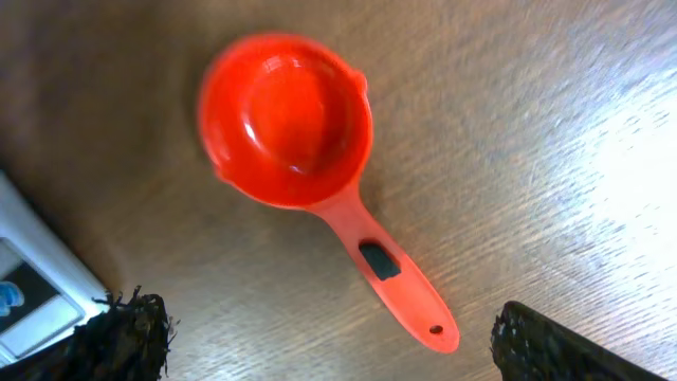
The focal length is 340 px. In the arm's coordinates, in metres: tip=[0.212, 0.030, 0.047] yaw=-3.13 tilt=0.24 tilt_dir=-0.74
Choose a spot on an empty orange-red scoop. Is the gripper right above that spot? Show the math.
Empty orange-red scoop: pixel (307, 159)
Going straight down, the gripper lands at: (359, 235)
Offset right in the image ~ -0.023 m
Offset up in the image ~ 0.032 m
Image right, in the arm's axes = (cos(yaw), sin(yaw)) = (cos(-3.13), sin(-3.13)) = (-1.000, -0.012)
Image up, in the arm's axes = (-sin(yaw), cos(yaw)) = (0.012, -1.000)
Move = offset right * image right + offset up * image up = -0.023 * (-1.000, -0.012) + 0.032 * (0.012, -1.000) = (0.023, -0.032) m
New position = tip + move = (0.212, 0.030) + (0.023, -0.032) = (0.235, -0.002) m
Length of the move = sqrt(0.023**2 + (-0.032)**2) = 0.039 m
Lined up (within 0.02 m)? 0.039 >= 0.02, so no
